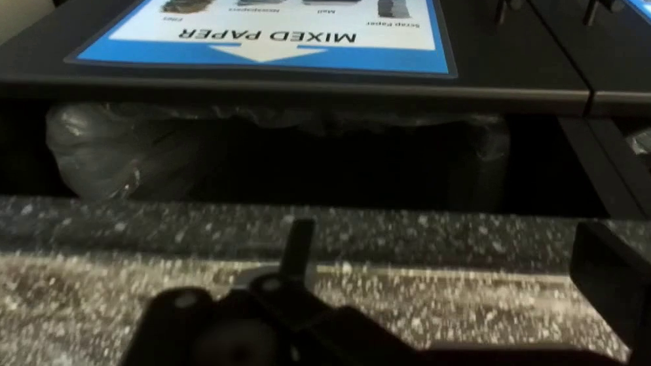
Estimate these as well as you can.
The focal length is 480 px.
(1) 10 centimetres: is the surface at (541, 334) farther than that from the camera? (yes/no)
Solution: Yes.
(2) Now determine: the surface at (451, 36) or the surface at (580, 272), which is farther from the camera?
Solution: The surface at (451, 36).
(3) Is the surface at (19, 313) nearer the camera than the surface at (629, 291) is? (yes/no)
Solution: No.
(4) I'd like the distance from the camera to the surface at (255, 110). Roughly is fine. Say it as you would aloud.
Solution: Thirty-nine centimetres.
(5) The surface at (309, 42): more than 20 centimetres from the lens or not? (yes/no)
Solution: Yes.
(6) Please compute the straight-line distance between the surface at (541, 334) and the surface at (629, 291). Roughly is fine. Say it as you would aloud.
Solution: Nine centimetres.
